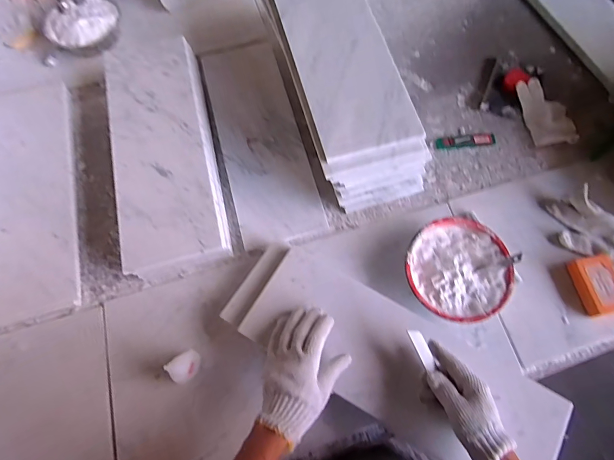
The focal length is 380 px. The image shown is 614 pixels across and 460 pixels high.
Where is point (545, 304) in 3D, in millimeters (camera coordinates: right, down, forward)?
(386, 120, 584)

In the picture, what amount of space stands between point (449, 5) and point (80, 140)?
0.853 metres

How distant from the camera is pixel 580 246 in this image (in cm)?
61.4

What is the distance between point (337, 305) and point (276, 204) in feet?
0.757

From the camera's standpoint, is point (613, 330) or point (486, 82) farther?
point (486, 82)

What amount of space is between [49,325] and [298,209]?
442 millimetres

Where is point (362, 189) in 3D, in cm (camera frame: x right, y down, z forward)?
(9.5, -6.8, 63.1)

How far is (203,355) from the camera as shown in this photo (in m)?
0.611

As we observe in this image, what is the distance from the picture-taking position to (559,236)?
62.2 cm

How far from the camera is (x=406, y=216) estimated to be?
680 millimetres

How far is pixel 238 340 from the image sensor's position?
613mm

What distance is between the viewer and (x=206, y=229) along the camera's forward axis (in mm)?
619

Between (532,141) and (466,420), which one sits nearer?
(466,420)

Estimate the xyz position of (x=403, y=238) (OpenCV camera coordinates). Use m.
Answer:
(0.160, 0.015, 0.616)

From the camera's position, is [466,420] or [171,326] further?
[171,326]

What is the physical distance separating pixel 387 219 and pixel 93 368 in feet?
1.742

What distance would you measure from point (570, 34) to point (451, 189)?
1.549ft

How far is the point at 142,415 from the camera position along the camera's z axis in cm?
58.2

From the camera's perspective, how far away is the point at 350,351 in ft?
1.793

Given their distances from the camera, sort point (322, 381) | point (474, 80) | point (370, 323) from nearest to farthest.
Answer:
point (322, 381), point (370, 323), point (474, 80)

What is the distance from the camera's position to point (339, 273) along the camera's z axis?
0.589 m

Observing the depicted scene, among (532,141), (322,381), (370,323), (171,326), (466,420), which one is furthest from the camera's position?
(532,141)

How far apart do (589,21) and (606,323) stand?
66.1cm
